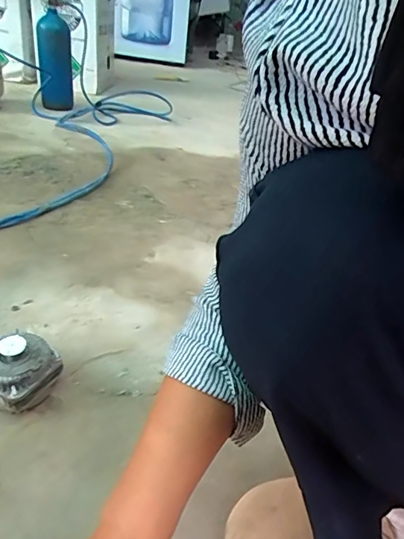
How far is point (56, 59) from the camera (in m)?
1.447
